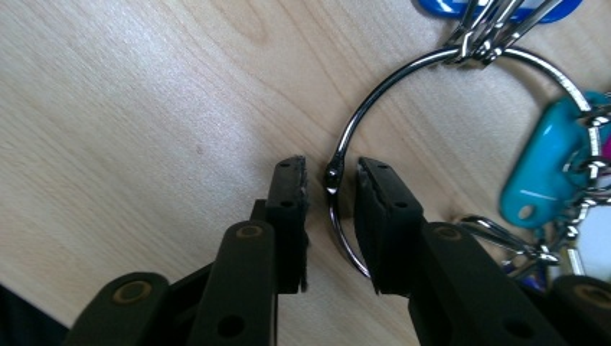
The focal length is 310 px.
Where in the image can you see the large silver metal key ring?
(346, 136)

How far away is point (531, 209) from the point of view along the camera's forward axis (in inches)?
4.40

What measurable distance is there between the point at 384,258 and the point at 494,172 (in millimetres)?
63

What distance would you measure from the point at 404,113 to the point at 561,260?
0.260ft

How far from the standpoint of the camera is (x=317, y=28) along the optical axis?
0.305 feet

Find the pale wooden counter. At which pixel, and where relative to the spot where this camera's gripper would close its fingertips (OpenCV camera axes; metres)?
(144,108), offset (-0.060, -0.027, -0.013)

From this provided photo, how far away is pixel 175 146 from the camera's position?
0.10m

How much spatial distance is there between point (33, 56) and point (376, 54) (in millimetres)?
104

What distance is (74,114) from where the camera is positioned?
0.10 metres

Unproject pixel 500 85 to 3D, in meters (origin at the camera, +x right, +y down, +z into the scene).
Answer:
(0.063, -0.028, 0.100)

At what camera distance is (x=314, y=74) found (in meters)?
0.10

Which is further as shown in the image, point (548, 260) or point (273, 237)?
point (548, 260)

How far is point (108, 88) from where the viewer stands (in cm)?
9.7

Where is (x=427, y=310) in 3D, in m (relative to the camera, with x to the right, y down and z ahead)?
(0.025, 0.028, 0.064)

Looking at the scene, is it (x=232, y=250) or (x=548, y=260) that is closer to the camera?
(x=232, y=250)

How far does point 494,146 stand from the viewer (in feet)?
0.35

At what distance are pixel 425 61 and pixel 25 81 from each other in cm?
12.3

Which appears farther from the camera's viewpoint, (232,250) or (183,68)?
(183,68)

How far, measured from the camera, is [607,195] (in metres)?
0.10
